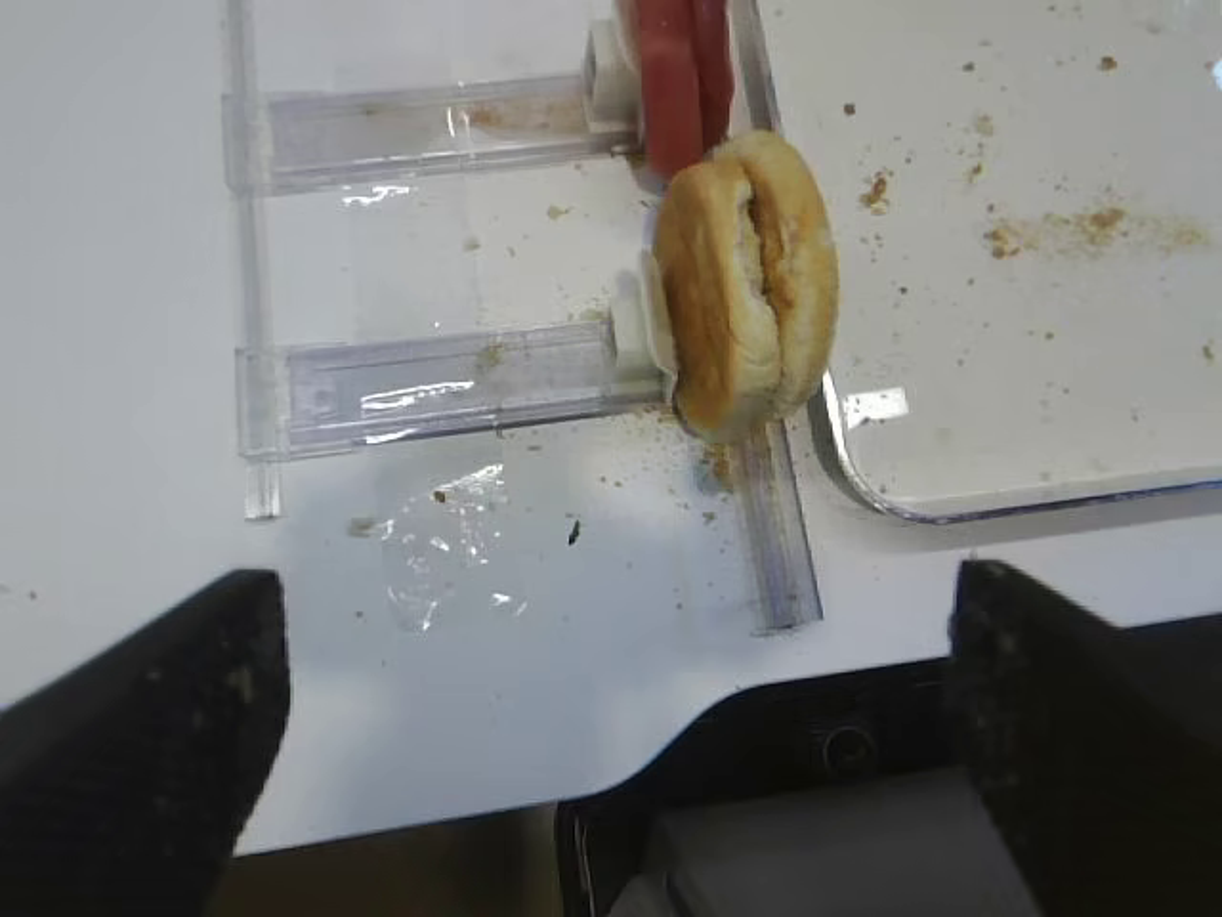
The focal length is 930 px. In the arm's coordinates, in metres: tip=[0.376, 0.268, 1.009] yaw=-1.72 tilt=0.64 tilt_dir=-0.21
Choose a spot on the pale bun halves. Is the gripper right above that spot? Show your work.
Pale bun halves: at (747, 304)
Where the gripper would land: (585, 653)
Offset right in the picture ~ 0.042 m
Offset up in the picture ~ 0.092 m
Picture right, in the arm's axes = (cos(yaw), sin(yaw)) = (cos(-1.72), sin(-1.72)) = (-0.149, -0.989)
Picture up, in the arm's axes = (-sin(yaw), cos(yaw)) = (0.989, -0.149)
Move = offset right * picture right + offset up * picture up = 0.042 * (-0.149, -0.989) + 0.092 * (0.989, -0.149) = (0.085, -0.055) m
Goal = tip + move = (0.376, 0.268) + (0.085, -0.055) = (0.461, 0.213) m
Distance to move = sqrt(0.085**2 + (-0.055)**2) = 0.101 m
Lined up (within 0.02 m)? 0.101 >= 0.02, so no
